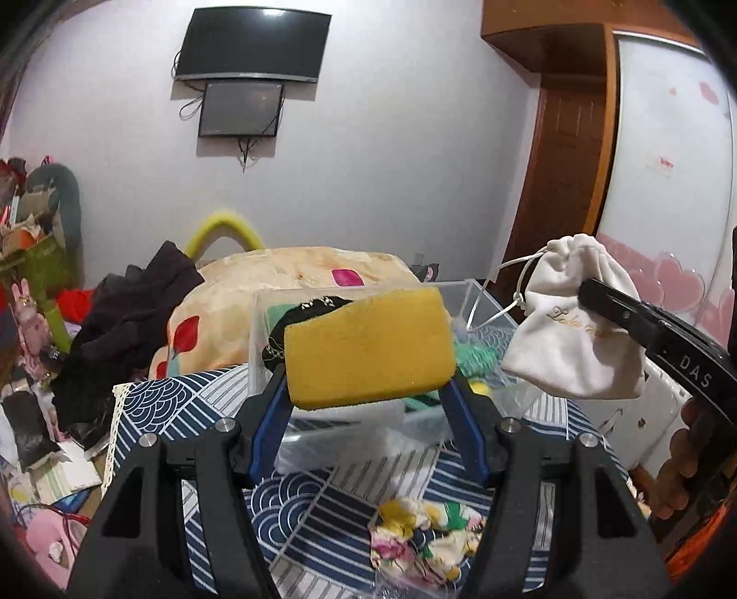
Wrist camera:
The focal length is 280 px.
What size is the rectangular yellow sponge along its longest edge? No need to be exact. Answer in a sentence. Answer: I'd put the rectangular yellow sponge at 67 mm.
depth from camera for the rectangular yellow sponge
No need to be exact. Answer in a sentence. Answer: It's 105 mm away.
